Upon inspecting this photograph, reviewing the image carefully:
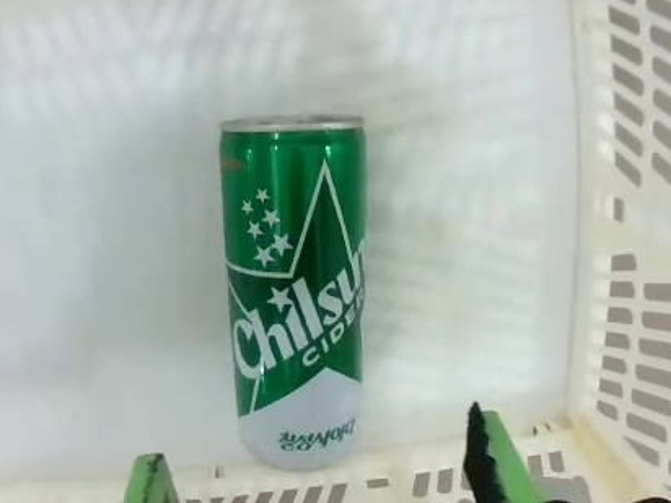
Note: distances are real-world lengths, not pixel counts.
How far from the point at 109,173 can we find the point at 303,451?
139 mm

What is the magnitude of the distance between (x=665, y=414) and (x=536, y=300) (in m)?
0.084

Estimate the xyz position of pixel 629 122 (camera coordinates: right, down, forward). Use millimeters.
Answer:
(117, -52, 212)

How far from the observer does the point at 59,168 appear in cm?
22.6

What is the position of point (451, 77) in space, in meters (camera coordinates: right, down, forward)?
(0.048, -0.072, 0.234)

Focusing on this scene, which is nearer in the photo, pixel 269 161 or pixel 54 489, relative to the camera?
pixel 269 161

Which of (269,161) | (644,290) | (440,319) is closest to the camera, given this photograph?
(269,161)

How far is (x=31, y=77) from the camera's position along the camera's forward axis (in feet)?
0.701

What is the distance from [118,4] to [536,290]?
219mm

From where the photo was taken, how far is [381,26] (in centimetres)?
22.6

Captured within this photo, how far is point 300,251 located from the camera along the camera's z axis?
19.8cm

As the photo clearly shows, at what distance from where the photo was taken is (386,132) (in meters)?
0.238

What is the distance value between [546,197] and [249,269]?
0.137m

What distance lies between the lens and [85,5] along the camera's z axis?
0.208 metres

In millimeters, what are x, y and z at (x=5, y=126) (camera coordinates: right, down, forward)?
(-136, -56, 217)

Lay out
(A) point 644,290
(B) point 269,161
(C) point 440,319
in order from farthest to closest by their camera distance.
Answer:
(C) point 440,319, (A) point 644,290, (B) point 269,161

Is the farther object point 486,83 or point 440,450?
point 440,450

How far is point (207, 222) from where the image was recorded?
0.787 feet

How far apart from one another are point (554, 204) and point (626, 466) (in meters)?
0.120

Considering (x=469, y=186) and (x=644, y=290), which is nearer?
(x=644, y=290)

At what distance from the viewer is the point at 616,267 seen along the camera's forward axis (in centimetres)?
23.1

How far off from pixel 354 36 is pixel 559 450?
8.22 inches

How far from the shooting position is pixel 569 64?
9.31 inches
